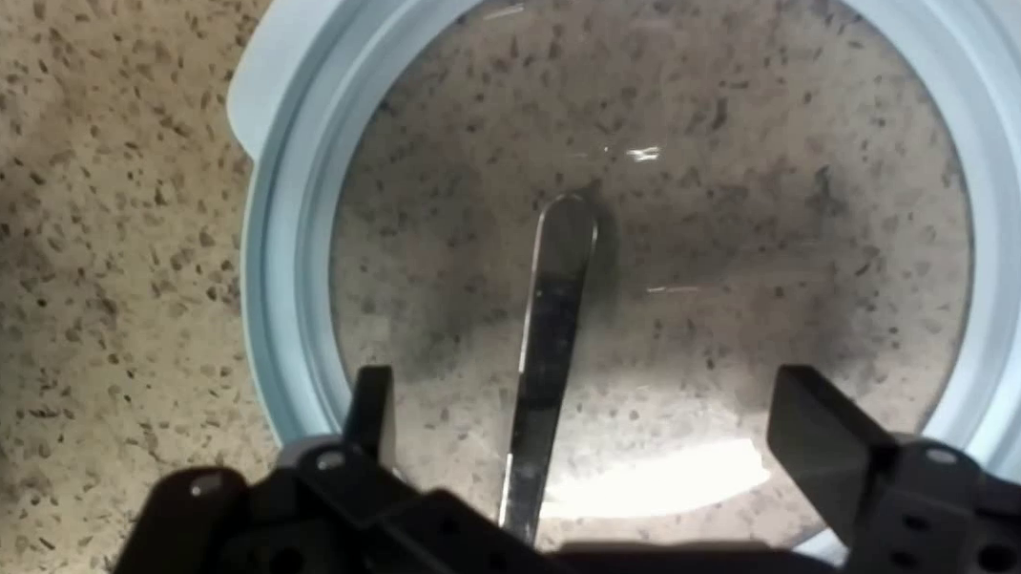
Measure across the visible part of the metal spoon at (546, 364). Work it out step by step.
Actual size ≈ 1.3 cm
Opposite edges: (520, 360), (570, 368)
Size in the image = √((570 - 520)² + (368 - 360)²) = 51 px
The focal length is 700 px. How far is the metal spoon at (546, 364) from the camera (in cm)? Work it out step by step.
Depth = focal length × actual size / size in the image = 700 × 1.3 / 51 = 17.8 cm
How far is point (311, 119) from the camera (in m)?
0.161
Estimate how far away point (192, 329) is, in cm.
18.0
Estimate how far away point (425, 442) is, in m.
0.181
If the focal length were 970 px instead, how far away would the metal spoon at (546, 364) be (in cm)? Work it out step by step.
Depth = focal length × actual size / size in the image = 970 × 1.3 / 51 = 24.7 cm
